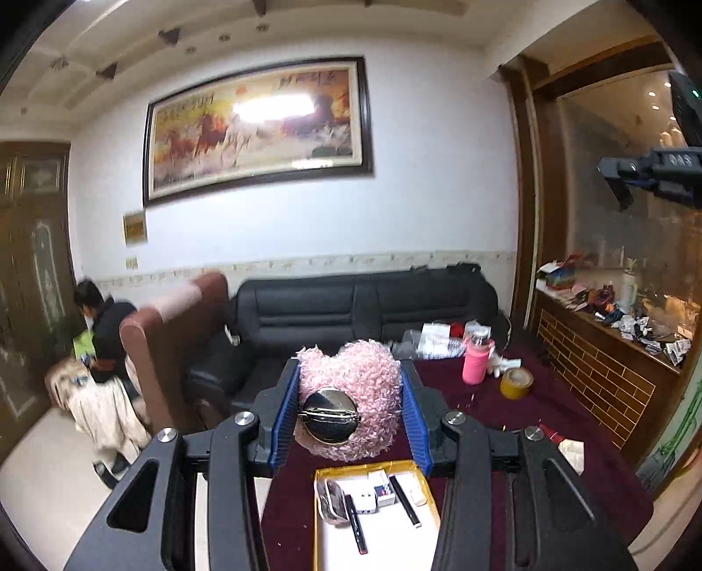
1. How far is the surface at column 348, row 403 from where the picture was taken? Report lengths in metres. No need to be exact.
0.1 m
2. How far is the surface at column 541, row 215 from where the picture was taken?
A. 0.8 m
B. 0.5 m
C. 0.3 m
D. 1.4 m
D.
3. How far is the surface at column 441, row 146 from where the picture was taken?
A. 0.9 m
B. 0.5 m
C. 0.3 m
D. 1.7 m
D.
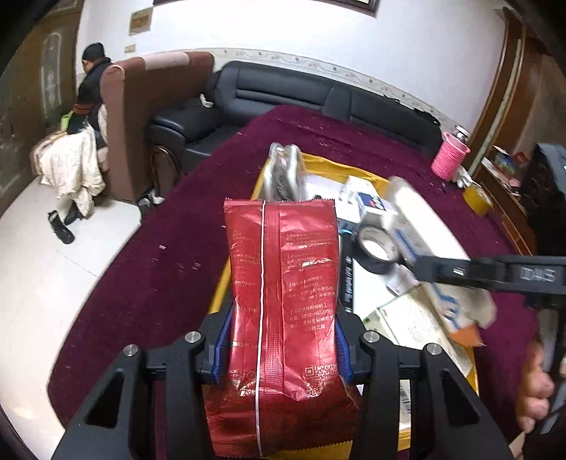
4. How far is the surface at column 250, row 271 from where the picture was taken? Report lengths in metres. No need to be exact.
0.1 m
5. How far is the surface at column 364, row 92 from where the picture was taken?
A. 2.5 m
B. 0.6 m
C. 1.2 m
C.
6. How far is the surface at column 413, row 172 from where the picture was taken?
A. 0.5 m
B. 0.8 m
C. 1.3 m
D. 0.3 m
A.
